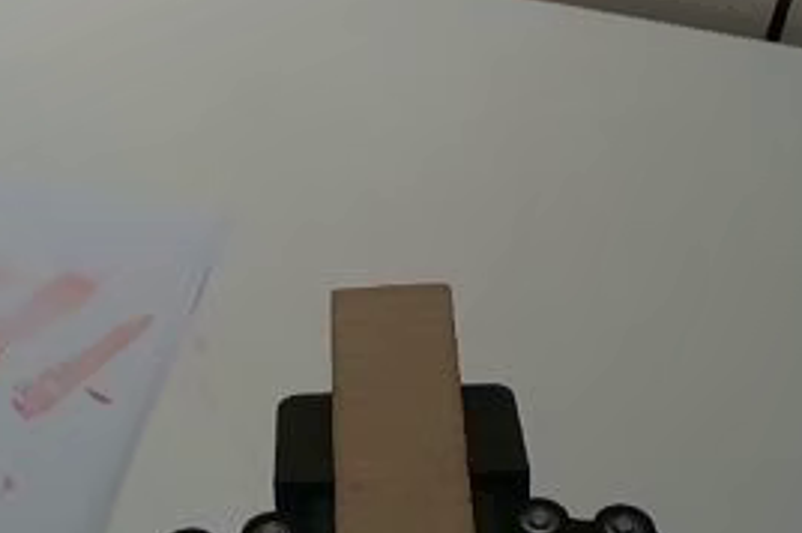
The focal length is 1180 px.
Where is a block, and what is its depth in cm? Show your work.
Location: (399, 471)
Edge pixels: (334, 476), (471, 470)
Apparent size = sqrt((471 - 334)^2 + (476 - 470)^2) = 137 px
Actual size: about 1.7 cm
Distance = focal length * actual size / apparent size = 1180 * 1.7 / 137 = 14.6 cm
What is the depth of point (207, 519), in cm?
28.2
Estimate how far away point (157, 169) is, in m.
0.354
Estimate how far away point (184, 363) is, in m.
0.311
